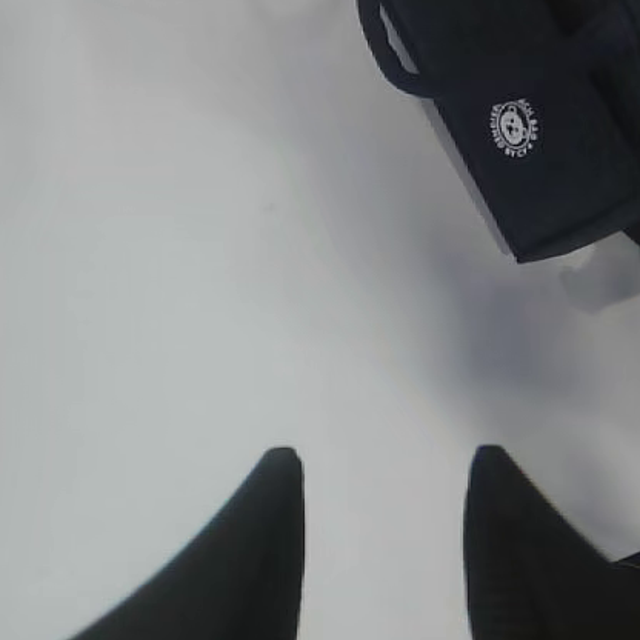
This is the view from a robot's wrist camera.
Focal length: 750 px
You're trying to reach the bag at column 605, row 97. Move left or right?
To line up with the bag at column 605, row 97, the gripper must shift right.

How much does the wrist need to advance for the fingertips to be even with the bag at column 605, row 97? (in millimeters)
Measured along the approach axis, the fingertips are short of the bag at column 605, row 97 by 267 millimeters.

